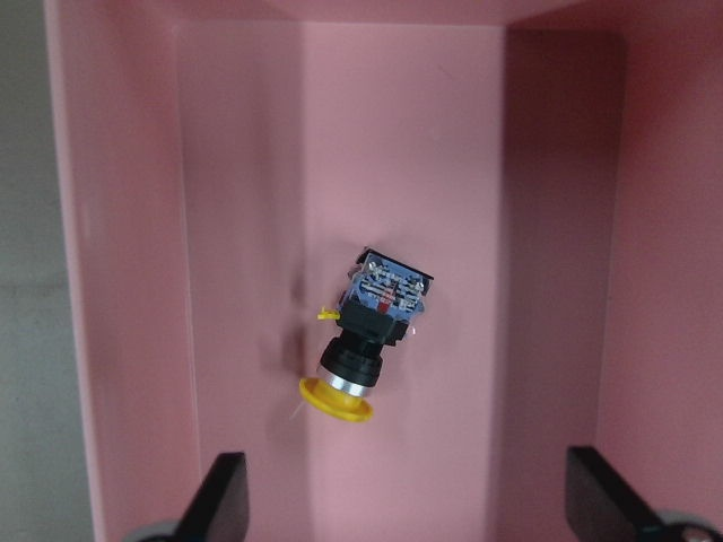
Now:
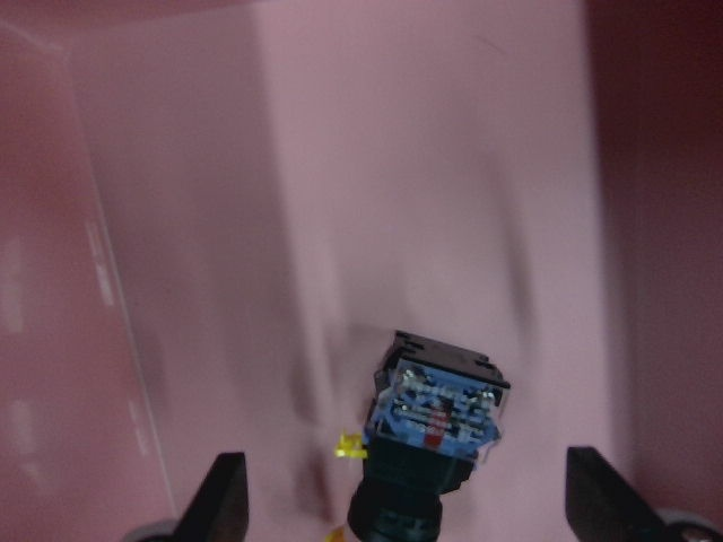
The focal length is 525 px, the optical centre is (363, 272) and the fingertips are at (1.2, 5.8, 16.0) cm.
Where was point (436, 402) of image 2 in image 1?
[388, 282]
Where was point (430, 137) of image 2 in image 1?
[401, 125]
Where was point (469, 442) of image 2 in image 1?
[405, 310]
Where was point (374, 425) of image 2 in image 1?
[347, 296]
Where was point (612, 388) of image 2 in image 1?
[498, 305]
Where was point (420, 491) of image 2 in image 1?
[371, 342]
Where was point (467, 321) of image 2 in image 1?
[411, 246]
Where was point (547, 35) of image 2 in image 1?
[480, 74]
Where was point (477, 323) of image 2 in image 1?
[417, 249]
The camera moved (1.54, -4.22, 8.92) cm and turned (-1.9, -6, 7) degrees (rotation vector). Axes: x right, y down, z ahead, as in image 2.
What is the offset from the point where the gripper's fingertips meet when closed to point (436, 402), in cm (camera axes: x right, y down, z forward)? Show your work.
In image 1: (388, 282)
Lens distortion: small
Without the rotation = (388, 282) rotated by (1.9, 6, -7) degrees = (443, 258)
Disparity in y = 258 − 402 = -144 px
Pixels from centre = 258 − 272 = -14 px
Depth = (focal length × move down − pixels from centre × move ahead) ÷ disparity = (525 × (-4.22) − (-14) × 8.92) ÷ (-144) = (-2215.5 − (-124.88)) ÷ (-144) = -2090.62 ÷ (-144) = 14.5 cm
Right of the camera = (x − centre x) × depth ÷ focal length = (436 − 363) × 14.5 ÷ 525 = 2.0 cm
Down from the camera = (y − centre y) × depth ÷ focal length = (402 − 272) × 14.5 ÷ 525 = 3.6 cm
From the fingertips = (right, down, depth) − fingertips = (2.0, 3.6, 14.5) − (1.2, 5.8, 16.0) = (0.8, -2.2, -1.5) cm
Between the fingers? no
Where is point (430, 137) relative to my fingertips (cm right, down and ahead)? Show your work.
In image 1: (401, 125)
Lens distortion: small
Without the rotation = (401, 125) rotated by (1.9, 6, -7) degrees = (438, 97)
Disparity in y = 97 − 137 = -40 px
Pixels from centre = 97 − 272 = -175 px
Depth = (focal length × move down − pixels from centre × move ahead) ÷ disparity = (525 × (-4.22) − (-175) × 8.92) ÷ (-40) = (-2215.5 − (-1561)) ÷ (-40) = -654.5 ÷ (-40) = 16.4 cm
Right of the camera = (x − centre x) × depth ÷ focal length = (430 − 363) × 16.4 ÷ 525 = 2.1 cm
Down from the camera = (y − centre y) × depth ÷ focal length = (137 − 272) × 16.4 ÷ 525 = -4.2 cm
From the fingertips = (right, down, depth) − fingertips = (2.1, -4.2, 16.4) − (1.2, 5.8, 16.0) = (0.9, -10.0, 0.4) cm
Between the fingers? no
